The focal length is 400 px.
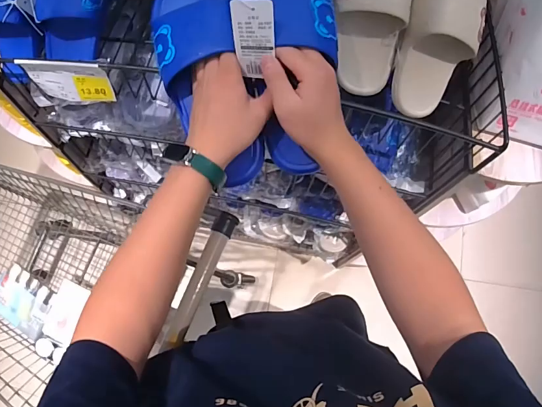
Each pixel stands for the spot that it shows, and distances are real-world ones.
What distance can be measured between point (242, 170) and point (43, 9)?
14.03 inches

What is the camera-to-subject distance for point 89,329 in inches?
13.04

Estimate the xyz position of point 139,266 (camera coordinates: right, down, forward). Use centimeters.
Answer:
(-11.9, 5.8, 34.8)

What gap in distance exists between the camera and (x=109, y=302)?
33.5cm

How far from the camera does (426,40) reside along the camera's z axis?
1.517 ft

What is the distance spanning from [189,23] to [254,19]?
0.281 ft

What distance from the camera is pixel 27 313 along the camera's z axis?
0.89 metres

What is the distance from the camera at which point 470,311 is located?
348 millimetres

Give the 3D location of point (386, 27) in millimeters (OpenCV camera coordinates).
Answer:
(160, -235, 485)

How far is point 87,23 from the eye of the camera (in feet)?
1.52

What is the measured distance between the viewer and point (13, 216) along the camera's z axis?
3.250 feet

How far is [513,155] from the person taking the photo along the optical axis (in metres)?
0.57

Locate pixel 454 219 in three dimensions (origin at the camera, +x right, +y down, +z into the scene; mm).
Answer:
(411, 30, 828)

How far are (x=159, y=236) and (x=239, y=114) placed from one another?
14.4 centimetres

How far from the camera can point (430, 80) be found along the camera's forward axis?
0.53 m

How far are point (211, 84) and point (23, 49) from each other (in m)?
0.35
